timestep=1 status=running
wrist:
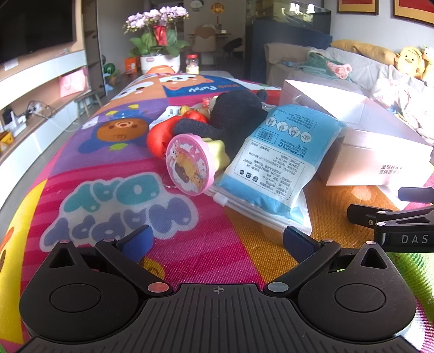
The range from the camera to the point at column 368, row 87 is 45 inches.
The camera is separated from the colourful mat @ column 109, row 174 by 8 inches.
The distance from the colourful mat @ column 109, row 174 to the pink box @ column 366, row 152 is 11 inches.
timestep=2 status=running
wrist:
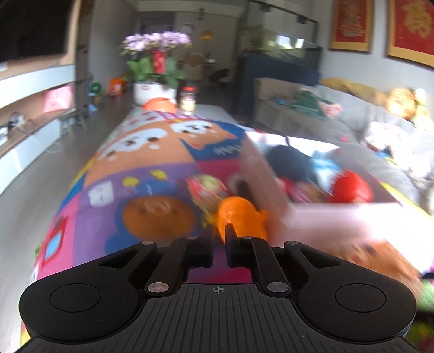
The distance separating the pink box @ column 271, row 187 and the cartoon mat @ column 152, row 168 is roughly 7 inches.
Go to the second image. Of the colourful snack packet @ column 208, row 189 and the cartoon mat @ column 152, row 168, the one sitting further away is the cartoon mat.
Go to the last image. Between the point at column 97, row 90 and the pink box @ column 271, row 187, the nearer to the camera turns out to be the pink box @ column 271, row 187.
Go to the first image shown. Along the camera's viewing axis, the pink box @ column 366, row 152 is 7 inches out.
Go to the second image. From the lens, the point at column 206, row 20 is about 169 inches away.
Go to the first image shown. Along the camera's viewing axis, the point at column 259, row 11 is 69 inches out.
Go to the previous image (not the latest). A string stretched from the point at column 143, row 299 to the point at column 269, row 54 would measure 83 inches.
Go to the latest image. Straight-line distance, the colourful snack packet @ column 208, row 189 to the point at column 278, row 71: 86 inches.
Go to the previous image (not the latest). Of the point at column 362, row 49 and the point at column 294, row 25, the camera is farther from the point at column 294, row 25.
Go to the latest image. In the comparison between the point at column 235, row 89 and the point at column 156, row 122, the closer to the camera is the point at column 156, row 122.
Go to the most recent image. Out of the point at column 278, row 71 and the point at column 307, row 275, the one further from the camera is the point at column 278, row 71.
